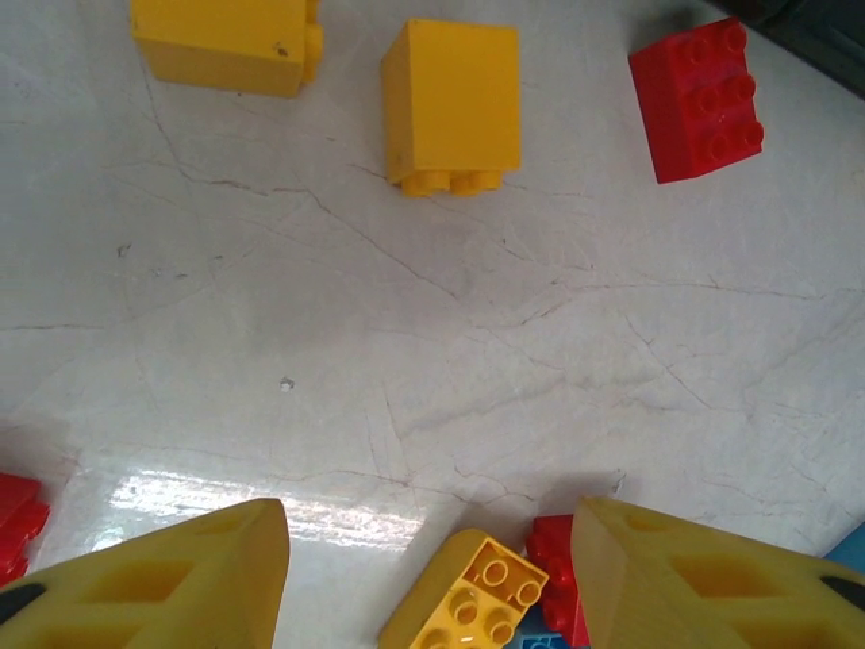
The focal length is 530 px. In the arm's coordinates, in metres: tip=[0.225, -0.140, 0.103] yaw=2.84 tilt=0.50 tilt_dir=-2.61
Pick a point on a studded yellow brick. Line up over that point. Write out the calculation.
Studded yellow brick: pixel (466, 607)
Spot straight below the gripper: (336, 411)
Error right in the image: about 0.038 m
Error up in the image: about -0.066 m
Image right, in the arm's axes = (cos(yaw), sin(yaw)) = (cos(2.84), sin(2.84)) = (-0.955, 0.297)
Image up, in the arm's axes = (-sin(yaw), cos(yaw)) = (-0.297, -0.955)
Move = error right * image right + error up * image up = 0.038 * (-0.955, 0.297) + (-0.066) * (-0.297, -0.955) = (-0.017, 0.074) m
Target = tip + move = (0.225, -0.140) + (-0.017, 0.074) = (0.208, -0.066) m
Length of the move = sqrt((-0.017)^2 + 0.074^2) = 0.076 m
Lined up before the move (within 0.02 m)? 0.076 >= 0.02, so no
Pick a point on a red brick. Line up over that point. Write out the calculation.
Red brick: pixel (696, 95)
Spot straight below the gripper: (336, 411)
Error right in the image: about 0.118 m
Error up in the image: about 0.104 m
Image right, in the arm's axes = (cos(yaw), sin(yaw)) = (cos(2.84), sin(2.84)) = (-0.955, 0.297)
Image up, in the arm's axes = (-sin(yaw), cos(yaw)) = (-0.297, -0.955)
Move = error right * image right + error up * image up = 0.118 * (-0.955, 0.297) + 0.104 * (-0.297, -0.955) = (-0.144, -0.064) m
Target = tip + move = (0.225, -0.140) + (-0.144, -0.064) = (0.081, -0.204) m
Length of the move = sqrt((-0.144)^2 + (-0.064)^2) = 0.158 m
Lined up before the move (within 0.02 m)? 0.158 >= 0.02, so no
